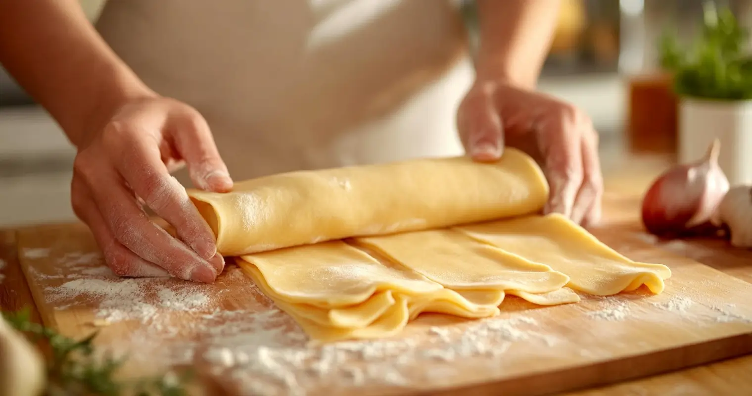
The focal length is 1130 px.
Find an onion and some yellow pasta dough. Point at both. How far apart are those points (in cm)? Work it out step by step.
Onion: at (685, 196), depth ~ 90.9 cm
Yellow pasta dough: at (410, 242), depth ~ 86.1 cm
Difference across the image ~ 22.6 cm
Depth difference = 90.9 - 86.1 = 4.8 cm
Distance = sqrt(difference across the image**2 + depth difference**2) = sqrt(22.6**2 + 4.8**2) = 23.1 cm
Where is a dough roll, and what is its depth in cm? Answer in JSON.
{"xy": [368, 202], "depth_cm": 86.7}
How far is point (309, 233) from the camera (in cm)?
84.8
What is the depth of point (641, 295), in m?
0.780
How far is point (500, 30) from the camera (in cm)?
105.8
